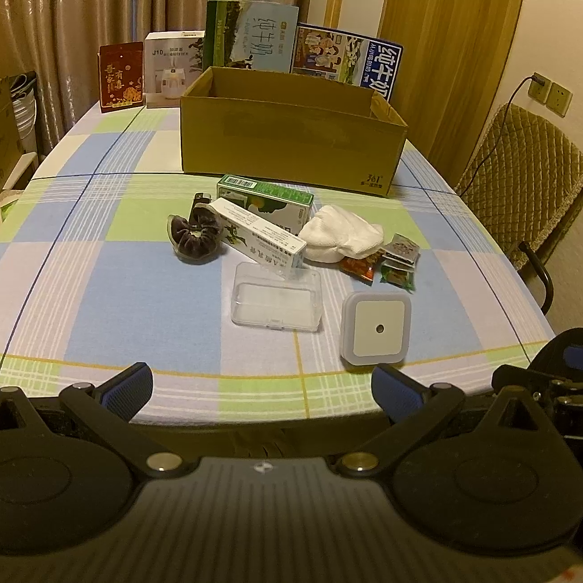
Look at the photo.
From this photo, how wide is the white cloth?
I'd estimate 80 millimeters.
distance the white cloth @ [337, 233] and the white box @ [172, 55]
Just about 595 millimeters.
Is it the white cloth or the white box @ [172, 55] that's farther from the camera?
Probably the white box.
